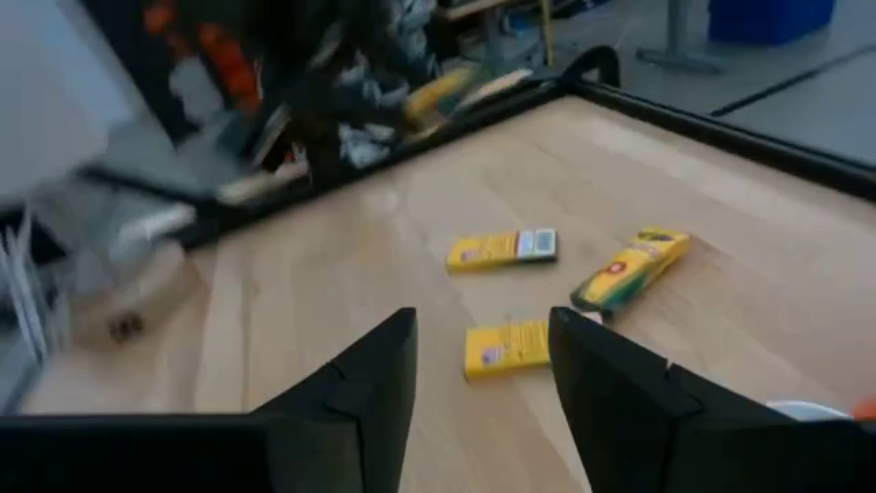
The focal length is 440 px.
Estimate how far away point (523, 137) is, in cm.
58.1
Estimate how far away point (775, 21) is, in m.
2.52
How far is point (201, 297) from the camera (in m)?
0.49
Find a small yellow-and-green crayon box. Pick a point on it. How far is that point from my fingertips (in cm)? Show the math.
Where the fingertips would meet: at (482, 325), depth ~ 10.9 cm
Small yellow-and-green crayon box: at (515, 247), depth ~ 38.7 cm
Ahead = object depth - fingertip depth = 38.7 - 10.9 = 27.8 cm
Right of the fingertips ~ 5.5 cm
Down from the fingertips ~ -2.1 cm
Total distance = sqrt(ahead**2 + right**2 + down**2) = sqrt(27.8**2 + 5.5**2 + (-2.1)**2) = 28.4 cm
